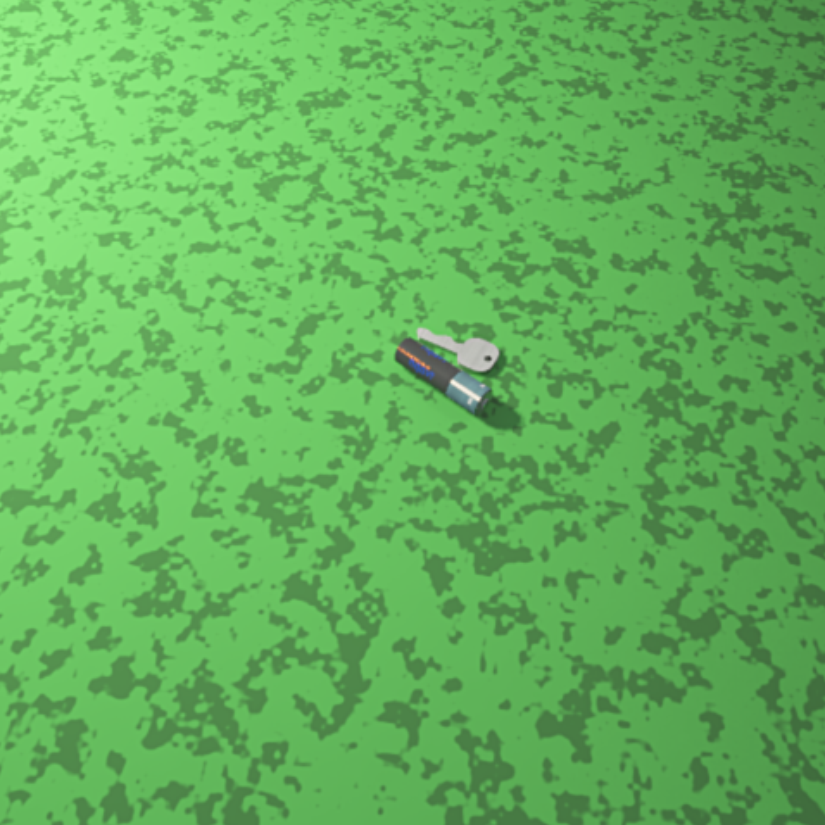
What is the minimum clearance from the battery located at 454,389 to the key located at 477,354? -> roughly 0.6 cm
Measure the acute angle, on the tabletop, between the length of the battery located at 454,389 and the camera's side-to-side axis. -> roughly 41°
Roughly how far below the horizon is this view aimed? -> roughly 57°
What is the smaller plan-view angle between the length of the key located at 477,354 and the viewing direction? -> roughly 57°
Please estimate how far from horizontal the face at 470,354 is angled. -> roughly 1°
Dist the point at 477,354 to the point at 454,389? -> roughly 3.0 cm
